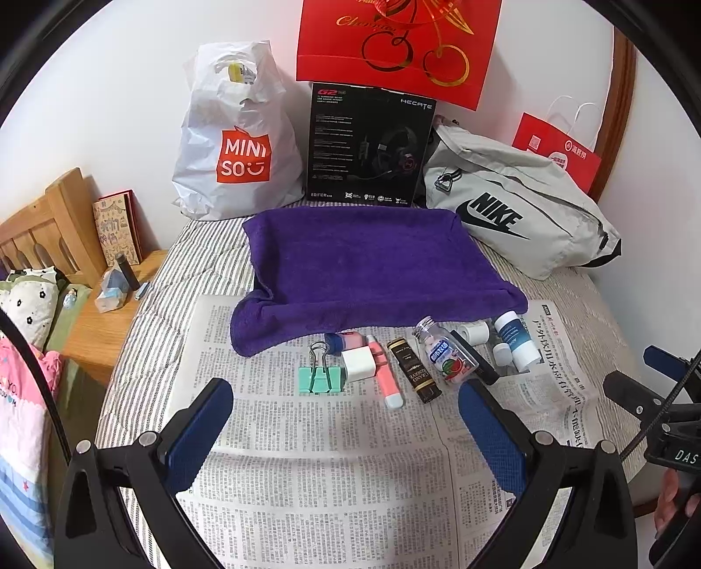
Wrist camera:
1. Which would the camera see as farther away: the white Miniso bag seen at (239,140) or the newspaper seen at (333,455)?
white Miniso bag
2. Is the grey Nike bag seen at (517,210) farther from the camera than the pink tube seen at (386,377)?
Yes
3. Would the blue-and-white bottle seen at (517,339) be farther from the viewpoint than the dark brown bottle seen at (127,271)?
No
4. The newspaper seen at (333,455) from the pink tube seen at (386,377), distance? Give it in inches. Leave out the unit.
3.7
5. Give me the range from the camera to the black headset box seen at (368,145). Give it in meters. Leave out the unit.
0.411
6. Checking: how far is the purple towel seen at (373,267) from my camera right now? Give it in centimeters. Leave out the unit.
37.8
